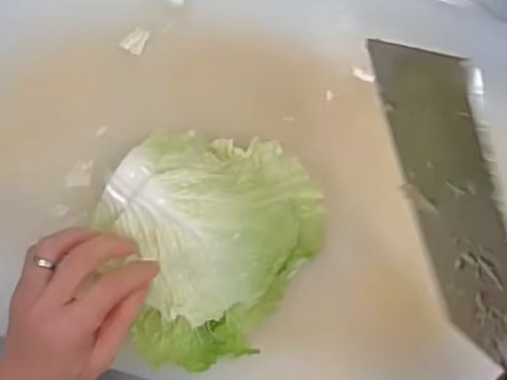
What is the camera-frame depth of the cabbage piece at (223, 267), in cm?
44.2
